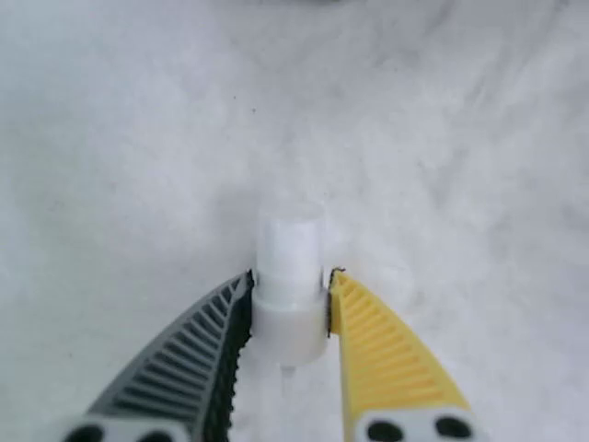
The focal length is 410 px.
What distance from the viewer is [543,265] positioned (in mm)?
136

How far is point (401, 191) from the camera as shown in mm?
140

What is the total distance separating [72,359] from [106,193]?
0.064 metres

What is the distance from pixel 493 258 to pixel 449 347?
34 mm

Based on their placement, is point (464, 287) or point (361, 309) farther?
point (464, 287)

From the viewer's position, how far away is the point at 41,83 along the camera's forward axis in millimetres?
152

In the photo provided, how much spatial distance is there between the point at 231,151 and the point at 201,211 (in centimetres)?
2.4

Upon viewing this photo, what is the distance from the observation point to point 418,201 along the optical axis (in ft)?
0.457

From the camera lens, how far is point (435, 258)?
140mm

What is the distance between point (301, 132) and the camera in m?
0.142

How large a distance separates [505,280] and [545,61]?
0.071 meters

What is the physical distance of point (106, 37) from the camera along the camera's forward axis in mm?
148

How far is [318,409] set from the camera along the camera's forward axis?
0.148 meters

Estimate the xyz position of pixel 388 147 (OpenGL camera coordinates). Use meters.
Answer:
(0.032, 0.025, -0.139)

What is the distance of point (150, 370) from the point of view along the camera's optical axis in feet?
0.297

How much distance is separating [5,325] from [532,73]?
0.208 m

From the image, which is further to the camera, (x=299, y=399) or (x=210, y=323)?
(x=299, y=399)

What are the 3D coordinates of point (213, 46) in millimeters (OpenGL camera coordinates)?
(-28, 61, -144)

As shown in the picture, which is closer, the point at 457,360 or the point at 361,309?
the point at 361,309

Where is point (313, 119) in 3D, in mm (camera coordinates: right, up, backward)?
(6, 35, -142)

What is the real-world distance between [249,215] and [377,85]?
0.062 meters
